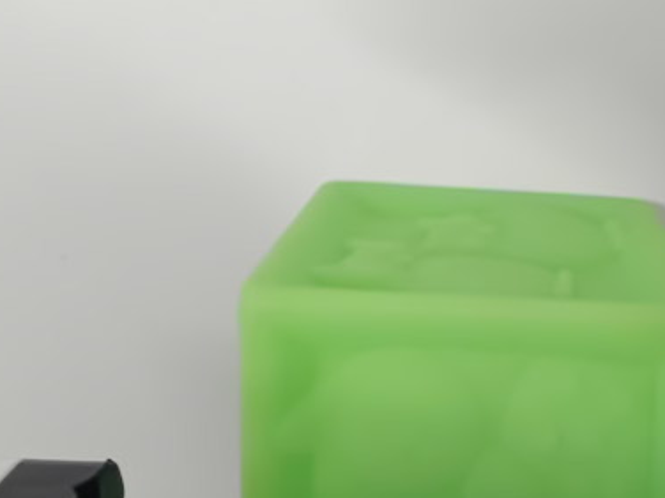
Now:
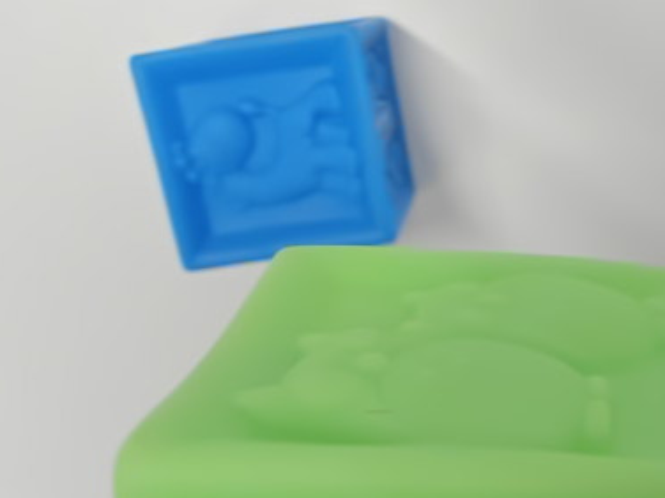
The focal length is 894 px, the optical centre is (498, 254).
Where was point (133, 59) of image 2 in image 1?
out of view
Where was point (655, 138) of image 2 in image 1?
out of view
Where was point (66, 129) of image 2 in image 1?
out of view
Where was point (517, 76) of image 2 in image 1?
out of view
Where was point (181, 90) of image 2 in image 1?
out of view
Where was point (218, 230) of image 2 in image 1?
out of view
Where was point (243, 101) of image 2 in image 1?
out of view
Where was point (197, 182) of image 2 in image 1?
out of view
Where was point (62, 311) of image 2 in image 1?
out of view
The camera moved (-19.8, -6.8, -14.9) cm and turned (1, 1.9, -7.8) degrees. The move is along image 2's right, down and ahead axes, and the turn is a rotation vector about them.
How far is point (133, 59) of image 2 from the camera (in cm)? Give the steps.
Same point in image 1: out of view, so can't triangulate
Depth ≈ 21.1 cm
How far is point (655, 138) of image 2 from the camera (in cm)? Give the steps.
Same point in image 1: out of view, so can't triangulate
Depth ≈ 26.6 cm
